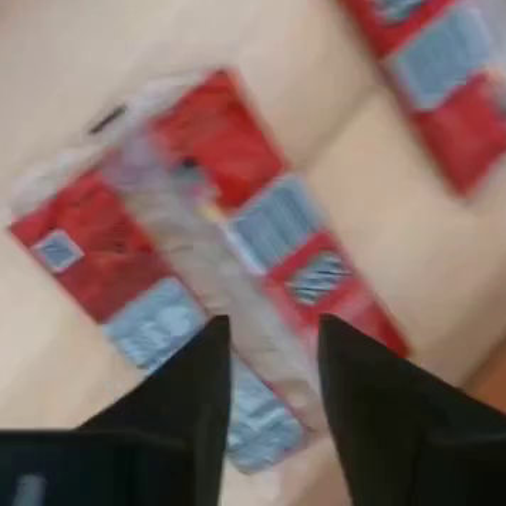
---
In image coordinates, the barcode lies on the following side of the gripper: right.
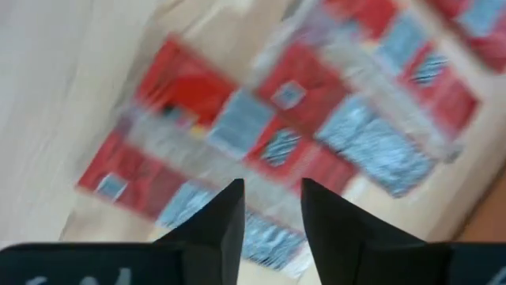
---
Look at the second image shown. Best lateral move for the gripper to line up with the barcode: left.
